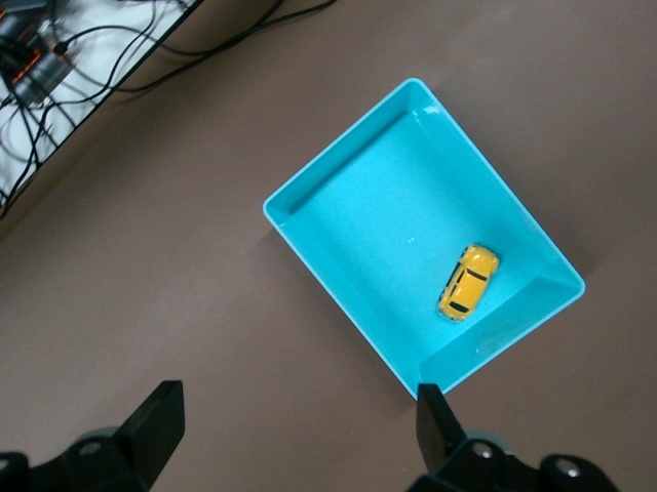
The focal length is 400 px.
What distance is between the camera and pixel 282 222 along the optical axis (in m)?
0.525

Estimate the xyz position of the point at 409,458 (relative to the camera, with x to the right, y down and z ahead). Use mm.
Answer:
(117, 318, 593)

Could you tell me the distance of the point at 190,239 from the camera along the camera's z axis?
23.74 inches

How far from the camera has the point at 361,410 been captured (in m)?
0.595

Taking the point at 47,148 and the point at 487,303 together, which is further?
the point at 47,148

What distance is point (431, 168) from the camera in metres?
0.556

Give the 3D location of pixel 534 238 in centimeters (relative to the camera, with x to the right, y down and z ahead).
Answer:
(25.2, -1.2, 48.9)

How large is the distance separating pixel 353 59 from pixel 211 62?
207 mm

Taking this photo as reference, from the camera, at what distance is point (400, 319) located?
579mm

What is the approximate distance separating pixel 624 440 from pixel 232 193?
2.178ft

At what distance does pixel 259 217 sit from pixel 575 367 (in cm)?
50.1

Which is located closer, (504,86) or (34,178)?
(504,86)

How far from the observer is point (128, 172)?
60.5 centimetres

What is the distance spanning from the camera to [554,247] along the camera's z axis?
1.489ft

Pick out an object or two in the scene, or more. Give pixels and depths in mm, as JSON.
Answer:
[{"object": "car", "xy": [467, 281], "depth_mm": 530}]

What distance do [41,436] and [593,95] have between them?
3.251 ft

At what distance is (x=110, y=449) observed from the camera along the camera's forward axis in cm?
10.7
